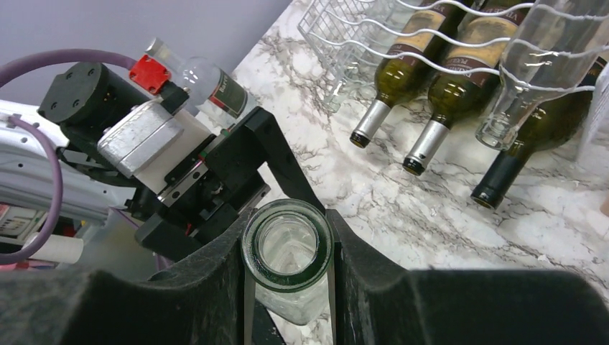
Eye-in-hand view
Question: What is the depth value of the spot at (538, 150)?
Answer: 33.1 cm

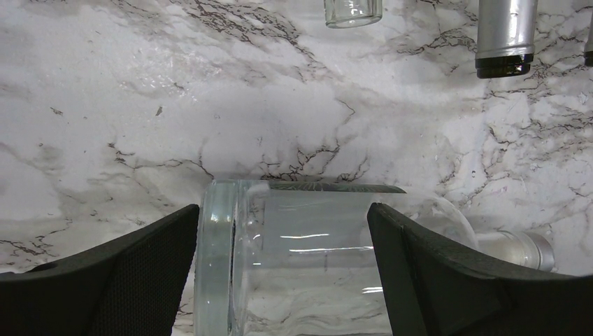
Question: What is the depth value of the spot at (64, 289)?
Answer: 6.2 cm

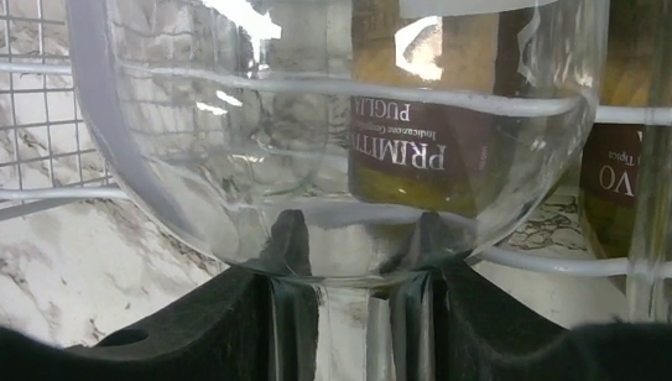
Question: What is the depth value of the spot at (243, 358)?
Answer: 8.7 cm

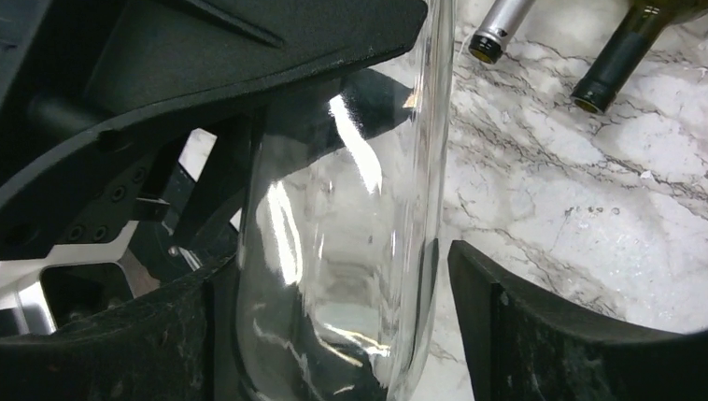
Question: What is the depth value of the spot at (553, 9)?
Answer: 34.6 cm

